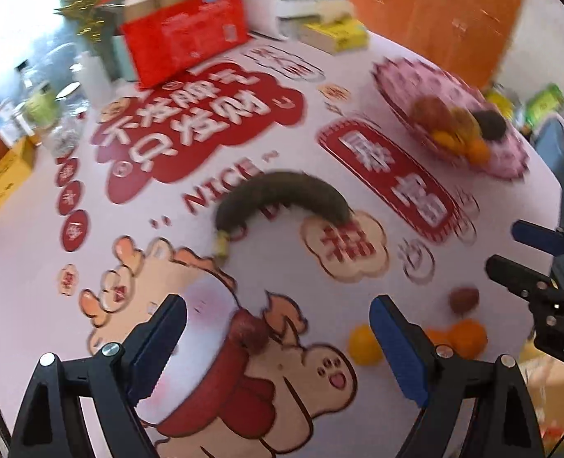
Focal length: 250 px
The depth offset of the spot at column 356, row 156 relative to the banana seen at column 285, row 202 is 4.0 cm.
Measured from the camera, the spot at column 431, row 129 sits behind the loose oranges seen at column 470, row 335 by 11.3 cm.
The spot at column 461, row 349 and the spot at column 365, row 74 differ in depth, and the closer of them is the spot at column 461, row 349.
